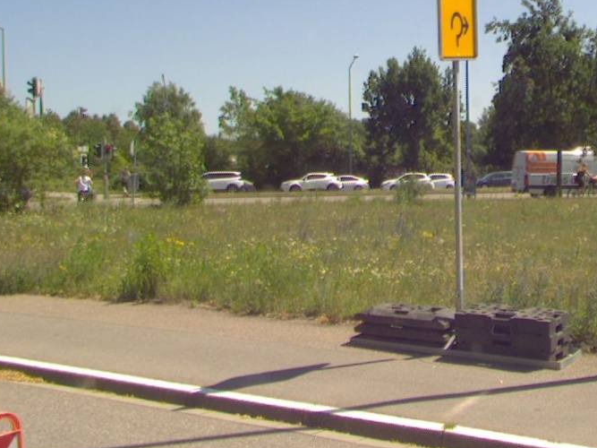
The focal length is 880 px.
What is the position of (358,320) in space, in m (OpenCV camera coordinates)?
(0.52, 0.78, 7.42)

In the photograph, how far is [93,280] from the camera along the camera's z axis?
11.0 m

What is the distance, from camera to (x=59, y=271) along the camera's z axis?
1197 centimetres

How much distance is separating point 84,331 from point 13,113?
22625 millimetres

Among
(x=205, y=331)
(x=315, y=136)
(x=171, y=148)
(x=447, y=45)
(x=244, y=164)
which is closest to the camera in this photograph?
(x=447, y=45)

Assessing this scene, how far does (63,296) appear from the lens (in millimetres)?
10831

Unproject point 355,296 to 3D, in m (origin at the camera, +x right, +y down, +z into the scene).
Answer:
(0.60, 0.70, 8.95)

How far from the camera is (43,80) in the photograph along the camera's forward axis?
45459mm

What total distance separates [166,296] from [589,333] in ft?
15.8

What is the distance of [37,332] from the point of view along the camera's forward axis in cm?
865

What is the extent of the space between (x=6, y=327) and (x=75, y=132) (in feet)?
70.4

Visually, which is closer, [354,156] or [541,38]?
[541,38]

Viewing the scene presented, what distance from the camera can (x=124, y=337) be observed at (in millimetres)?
8190

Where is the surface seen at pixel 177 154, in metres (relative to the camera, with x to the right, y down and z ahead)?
(-4.38, -2.48, 33.10)

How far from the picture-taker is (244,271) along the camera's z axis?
32.7ft

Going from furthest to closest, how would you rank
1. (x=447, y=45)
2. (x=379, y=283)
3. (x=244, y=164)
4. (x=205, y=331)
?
(x=244, y=164)
(x=379, y=283)
(x=205, y=331)
(x=447, y=45)

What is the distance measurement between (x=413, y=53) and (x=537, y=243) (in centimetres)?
5195

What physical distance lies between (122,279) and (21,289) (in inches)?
52.9

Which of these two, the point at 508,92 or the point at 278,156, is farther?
the point at 278,156

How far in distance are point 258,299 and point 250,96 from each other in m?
63.1

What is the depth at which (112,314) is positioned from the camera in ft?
31.0

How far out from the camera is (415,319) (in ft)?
23.0

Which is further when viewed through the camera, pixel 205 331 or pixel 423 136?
pixel 423 136
